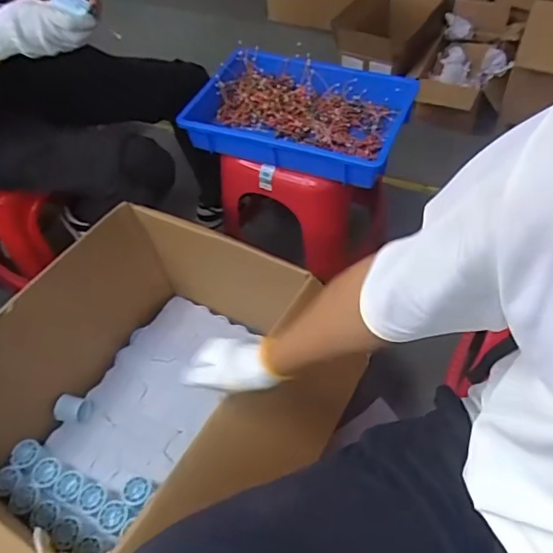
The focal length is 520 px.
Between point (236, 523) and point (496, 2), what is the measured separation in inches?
99.05

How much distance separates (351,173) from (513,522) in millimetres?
748

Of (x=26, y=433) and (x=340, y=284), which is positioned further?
(x=26, y=433)

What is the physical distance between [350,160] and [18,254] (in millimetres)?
894

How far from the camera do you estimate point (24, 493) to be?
1054 millimetres

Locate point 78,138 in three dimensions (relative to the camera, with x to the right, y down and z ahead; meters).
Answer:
(-0.408, -0.286, 1.096)

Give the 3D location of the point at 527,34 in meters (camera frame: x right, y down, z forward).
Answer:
(0.785, -0.757, 1.592)

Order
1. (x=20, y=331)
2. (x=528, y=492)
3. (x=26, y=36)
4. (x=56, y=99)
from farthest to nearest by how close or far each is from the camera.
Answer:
1. (x=56, y=99)
2. (x=20, y=331)
3. (x=26, y=36)
4. (x=528, y=492)

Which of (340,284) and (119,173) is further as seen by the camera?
(119,173)

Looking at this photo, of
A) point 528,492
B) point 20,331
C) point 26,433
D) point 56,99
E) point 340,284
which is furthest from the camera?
point 56,99

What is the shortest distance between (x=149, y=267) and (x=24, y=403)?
1.261 feet

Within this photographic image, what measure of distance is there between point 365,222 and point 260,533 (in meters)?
1.310

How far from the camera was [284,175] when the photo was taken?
1.126m

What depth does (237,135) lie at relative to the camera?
3.510 ft

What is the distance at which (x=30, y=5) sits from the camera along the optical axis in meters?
0.870

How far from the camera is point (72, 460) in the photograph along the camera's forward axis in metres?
1.105

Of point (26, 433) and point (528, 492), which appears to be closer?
point (528, 492)

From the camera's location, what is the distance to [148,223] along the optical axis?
1.119 m

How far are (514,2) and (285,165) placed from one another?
6.103ft

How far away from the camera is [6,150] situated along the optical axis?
1.053 meters

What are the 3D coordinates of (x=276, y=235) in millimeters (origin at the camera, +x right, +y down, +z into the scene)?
(2, -133, 1662)

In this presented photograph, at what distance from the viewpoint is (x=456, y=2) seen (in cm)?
227.0

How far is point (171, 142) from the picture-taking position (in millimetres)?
1460
